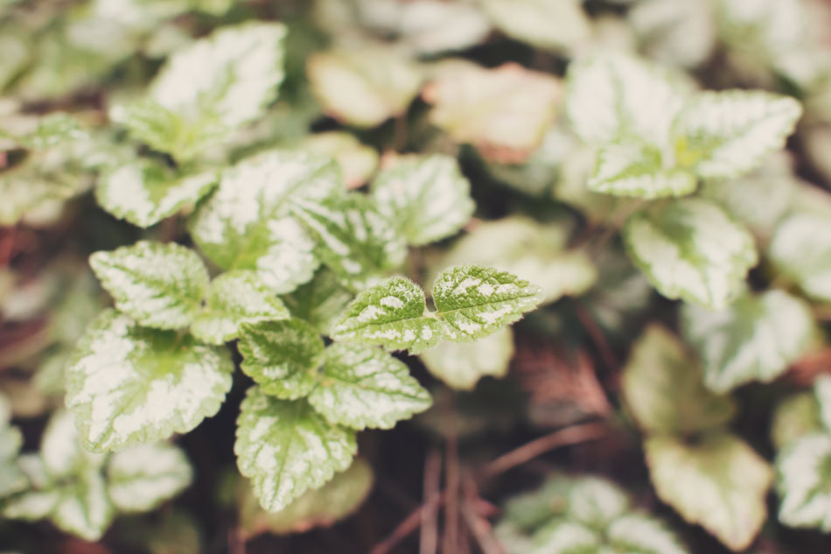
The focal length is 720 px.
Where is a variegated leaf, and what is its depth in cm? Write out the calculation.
Location: (142, 383)
Edges: (66, 387), (229, 376)
Size in the image = sqrt((229 - 66)^2 + (387 - 376)^2) = 163 px
Physical size: about 4.4 cm
Depth = focal length * physical size / size in the image = 720 * 4.4 / 163 = 19.4 cm
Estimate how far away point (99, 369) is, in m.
0.193
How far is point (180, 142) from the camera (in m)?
0.231
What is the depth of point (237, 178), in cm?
21.6
